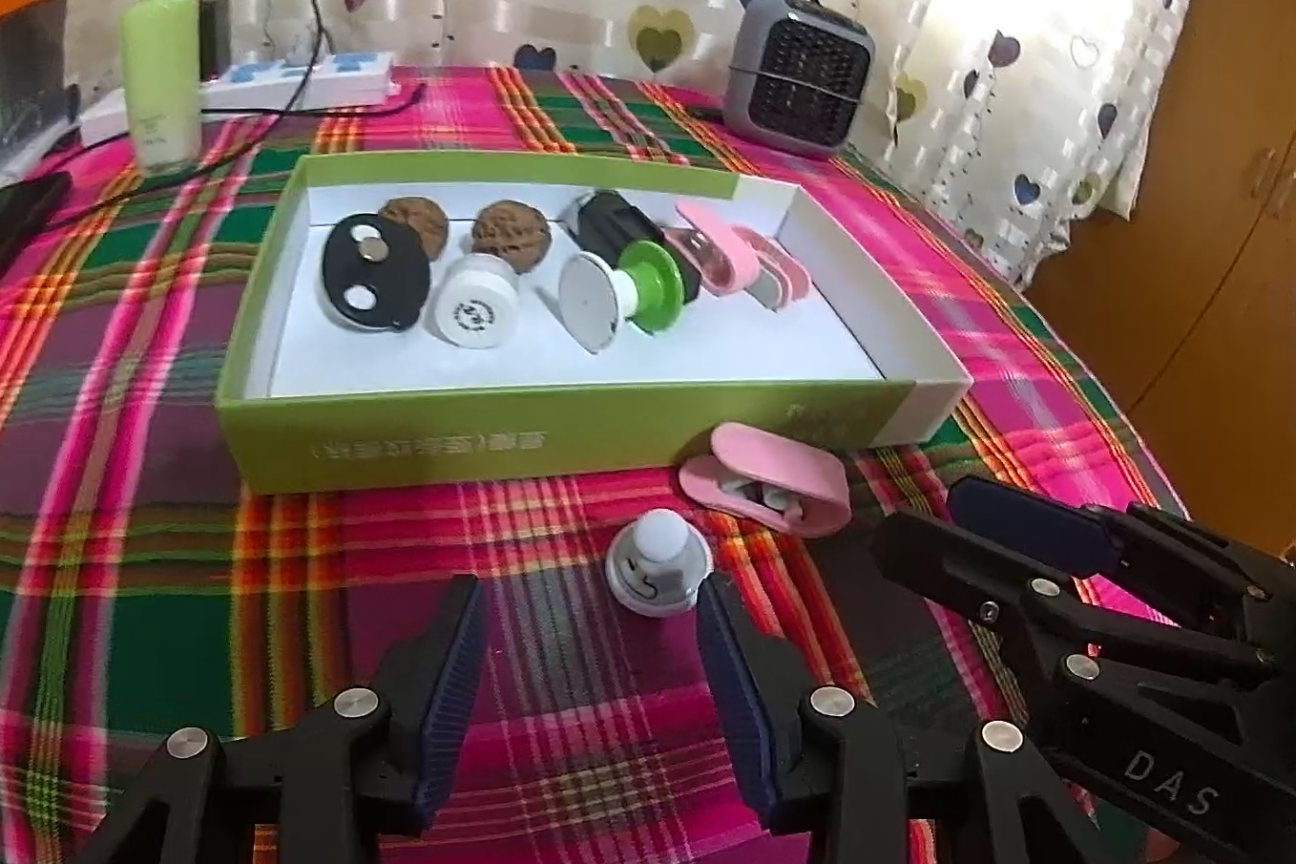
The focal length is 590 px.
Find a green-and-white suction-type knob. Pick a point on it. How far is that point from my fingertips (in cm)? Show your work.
Where the fingertips would meet: at (589, 592), depth ≈ 13.1 cm
Green-and-white suction-type knob: at (599, 296), depth ≈ 18.6 cm
Ahead = object depth - fingertip depth = 18.6 - 13.1 = 5.5 cm
Right of the fingertips ≈ 0.3 cm
Down from the fingertips ≈ -8.1 cm
Total distance = √(ahead² + right² + down²) = √(5.5² + 0.3² + (-8.1)²) = 9.8 cm
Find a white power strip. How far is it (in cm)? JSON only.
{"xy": [344, 80], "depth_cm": 32.7}
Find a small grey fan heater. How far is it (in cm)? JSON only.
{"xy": [801, 63], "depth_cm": 36.9}
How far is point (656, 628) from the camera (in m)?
0.14
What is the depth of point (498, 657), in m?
0.13
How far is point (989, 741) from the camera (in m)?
0.06
